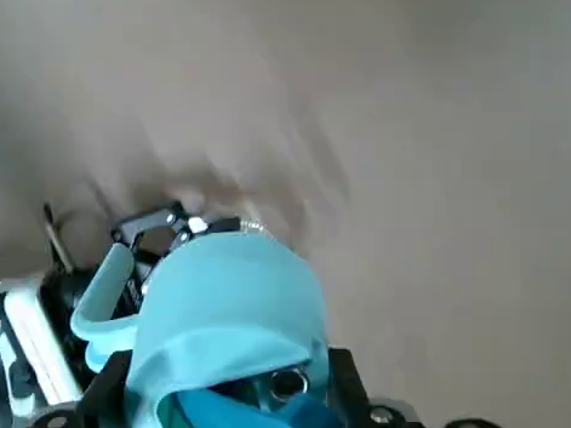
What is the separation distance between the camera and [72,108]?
0.408 metres

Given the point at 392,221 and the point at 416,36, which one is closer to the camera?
the point at 416,36

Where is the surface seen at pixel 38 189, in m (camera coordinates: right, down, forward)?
(-0.239, -0.023, 0.440)

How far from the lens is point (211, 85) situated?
384 mm

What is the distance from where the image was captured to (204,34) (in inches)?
14.64

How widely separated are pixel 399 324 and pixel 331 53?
241mm

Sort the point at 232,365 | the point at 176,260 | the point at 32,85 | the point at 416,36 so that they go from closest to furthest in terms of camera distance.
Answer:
1. the point at 232,365
2. the point at 176,260
3. the point at 416,36
4. the point at 32,85

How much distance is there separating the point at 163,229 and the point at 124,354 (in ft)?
0.966

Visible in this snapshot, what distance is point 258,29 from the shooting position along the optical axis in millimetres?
365

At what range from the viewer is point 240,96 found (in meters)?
0.383

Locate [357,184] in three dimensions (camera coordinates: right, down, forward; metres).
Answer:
(0.059, -0.024, 0.393)

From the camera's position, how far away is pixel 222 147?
1.308 ft

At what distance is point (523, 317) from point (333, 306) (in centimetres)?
15.9

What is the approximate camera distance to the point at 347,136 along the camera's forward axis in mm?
381

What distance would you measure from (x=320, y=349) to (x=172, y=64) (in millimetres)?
318

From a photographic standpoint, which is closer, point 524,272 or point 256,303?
point 256,303

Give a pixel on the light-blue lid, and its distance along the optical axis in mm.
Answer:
(221,320), 123 mm

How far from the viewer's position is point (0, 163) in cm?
43.7
